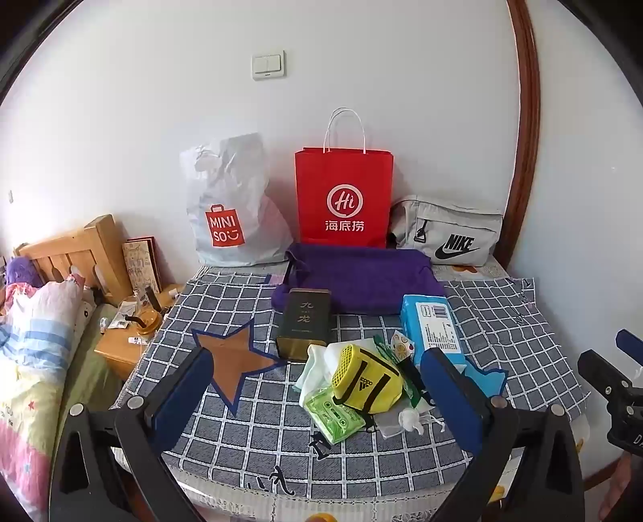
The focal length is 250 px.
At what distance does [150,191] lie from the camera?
65.2 centimetres

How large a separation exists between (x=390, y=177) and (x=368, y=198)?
7.5cm

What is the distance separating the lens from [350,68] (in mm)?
463

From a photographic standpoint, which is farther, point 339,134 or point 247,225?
point 339,134

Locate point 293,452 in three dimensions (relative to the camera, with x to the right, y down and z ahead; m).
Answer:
(-0.031, 0.228, 0.266)

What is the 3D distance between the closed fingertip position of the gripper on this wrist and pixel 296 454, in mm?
238

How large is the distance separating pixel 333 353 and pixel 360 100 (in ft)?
1.99

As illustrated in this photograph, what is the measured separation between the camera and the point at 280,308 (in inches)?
18.90

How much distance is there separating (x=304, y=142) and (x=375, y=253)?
0.35 m

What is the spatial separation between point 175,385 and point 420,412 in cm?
34.0

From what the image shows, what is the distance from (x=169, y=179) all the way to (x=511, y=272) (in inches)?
48.07

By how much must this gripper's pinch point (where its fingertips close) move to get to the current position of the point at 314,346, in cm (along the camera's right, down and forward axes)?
(-0.4, 6.4, 22.3)

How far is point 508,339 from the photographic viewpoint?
399 mm

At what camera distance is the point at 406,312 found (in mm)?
417

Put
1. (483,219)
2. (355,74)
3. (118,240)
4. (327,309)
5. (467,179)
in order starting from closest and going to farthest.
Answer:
(327,309)
(355,74)
(483,219)
(467,179)
(118,240)

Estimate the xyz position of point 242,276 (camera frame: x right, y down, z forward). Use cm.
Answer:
(-18.1, -0.8, 58.3)

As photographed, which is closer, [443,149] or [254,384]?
[254,384]

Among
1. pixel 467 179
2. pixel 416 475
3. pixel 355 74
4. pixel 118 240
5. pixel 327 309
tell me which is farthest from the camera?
pixel 118 240

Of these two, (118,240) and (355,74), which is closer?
(355,74)

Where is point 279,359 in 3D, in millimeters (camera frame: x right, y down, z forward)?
(-64, 134, 396)

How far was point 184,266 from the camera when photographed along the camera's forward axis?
822 millimetres

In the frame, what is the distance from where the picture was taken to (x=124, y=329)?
2.076ft

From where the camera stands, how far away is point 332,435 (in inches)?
10.59

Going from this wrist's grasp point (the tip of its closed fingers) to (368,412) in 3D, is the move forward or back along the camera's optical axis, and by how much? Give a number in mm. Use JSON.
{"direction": "forward", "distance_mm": 163}

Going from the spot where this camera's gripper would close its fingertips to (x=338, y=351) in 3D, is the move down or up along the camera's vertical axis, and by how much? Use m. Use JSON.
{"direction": "down", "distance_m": 0.067}

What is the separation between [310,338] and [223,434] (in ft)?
0.64

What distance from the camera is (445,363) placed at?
0.09 meters
